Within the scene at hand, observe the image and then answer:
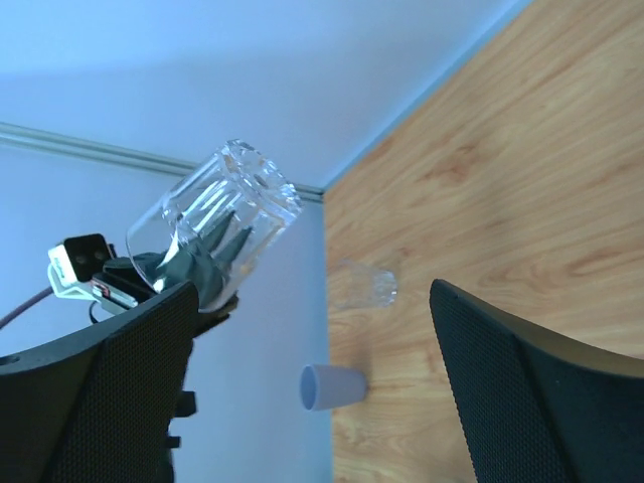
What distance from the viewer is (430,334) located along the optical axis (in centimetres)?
57.5

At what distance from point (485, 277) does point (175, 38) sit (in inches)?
21.77

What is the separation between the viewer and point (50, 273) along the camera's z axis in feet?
1.094

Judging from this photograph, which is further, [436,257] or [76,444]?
[436,257]

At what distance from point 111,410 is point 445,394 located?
527mm

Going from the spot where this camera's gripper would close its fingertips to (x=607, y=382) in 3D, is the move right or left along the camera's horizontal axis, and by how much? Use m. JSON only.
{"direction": "right", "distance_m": 0.046}

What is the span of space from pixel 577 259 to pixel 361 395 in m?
0.437

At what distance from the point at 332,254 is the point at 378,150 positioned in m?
0.258

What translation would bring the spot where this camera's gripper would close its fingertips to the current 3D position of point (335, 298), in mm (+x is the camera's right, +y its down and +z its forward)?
(40, 108, 704)

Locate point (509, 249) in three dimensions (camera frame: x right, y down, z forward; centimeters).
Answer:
(23.3, 1.1, 47.1)

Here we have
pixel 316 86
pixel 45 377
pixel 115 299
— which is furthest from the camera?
pixel 316 86

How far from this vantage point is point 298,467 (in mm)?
804

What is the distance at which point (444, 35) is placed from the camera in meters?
0.575

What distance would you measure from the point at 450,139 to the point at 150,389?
0.577 meters

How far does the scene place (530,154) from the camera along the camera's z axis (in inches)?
18.12

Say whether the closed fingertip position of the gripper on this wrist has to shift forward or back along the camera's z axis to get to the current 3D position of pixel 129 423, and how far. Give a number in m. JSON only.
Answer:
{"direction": "back", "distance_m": 0.053}

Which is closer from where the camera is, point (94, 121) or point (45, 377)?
point (45, 377)

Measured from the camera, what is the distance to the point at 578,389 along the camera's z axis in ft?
0.218

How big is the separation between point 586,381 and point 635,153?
40.3 cm

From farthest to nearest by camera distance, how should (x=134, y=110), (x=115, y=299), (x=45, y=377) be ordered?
(x=134, y=110) → (x=115, y=299) → (x=45, y=377)

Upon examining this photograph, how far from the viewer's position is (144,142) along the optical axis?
2.669ft

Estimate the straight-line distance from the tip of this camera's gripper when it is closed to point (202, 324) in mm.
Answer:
176

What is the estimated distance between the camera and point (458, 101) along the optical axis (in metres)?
0.586

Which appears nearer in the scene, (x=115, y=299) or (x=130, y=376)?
(x=130, y=376)

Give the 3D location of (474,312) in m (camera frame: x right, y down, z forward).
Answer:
(0.045, 0.021, 0.111)

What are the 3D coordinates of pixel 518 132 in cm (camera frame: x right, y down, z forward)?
(25.0, -13.3, 48.0)

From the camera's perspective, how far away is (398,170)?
2.305ft
